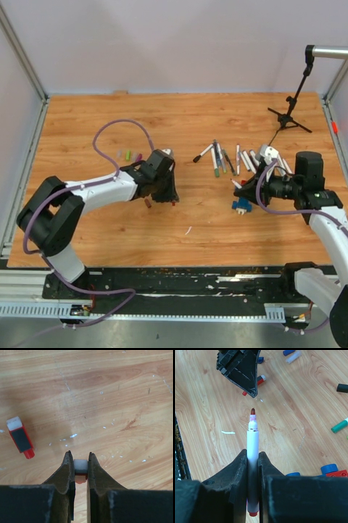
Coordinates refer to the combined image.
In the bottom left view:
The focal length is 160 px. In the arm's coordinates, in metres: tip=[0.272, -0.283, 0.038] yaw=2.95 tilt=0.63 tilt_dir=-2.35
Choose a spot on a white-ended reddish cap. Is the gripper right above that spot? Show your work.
White-ended reddish cap: pixel (81, 469)
Going straight down, the gripper lands at: (72, 444)
Offset right in the image ≈ -0.016 m, ignoring height (the point only appears right of the landing spot because of the viewpoint)
Offset up in the image ≈ 0.010 m, ignoring height (the point only appears below the landing spot because of the viewpoint)
Image right, in the arm's axes = (cos(yaw), sin(yaw)) = (cos(2.95), sin(2.95)) = (-0.982, 0.190)
Image up, in the arm's axes = (-sin(yaw), cos(yaw)) = (-0.190, -0.982)
Move = offset right × image right + offset up × image up = -0.016 × (-0.982, 0.190) + 0.010 × (-0.190, -0.982) = (0.014, -0.013) m
Goal = tip + move = (0.272, -0.283) + (0.014, -0.013) = (0.286, -0.296) m
Distance to move = √(0.014² + (-0.013)²) = 0.019 m
Lined up (within 0.02 m)? 0.019 < 0.02, so yes
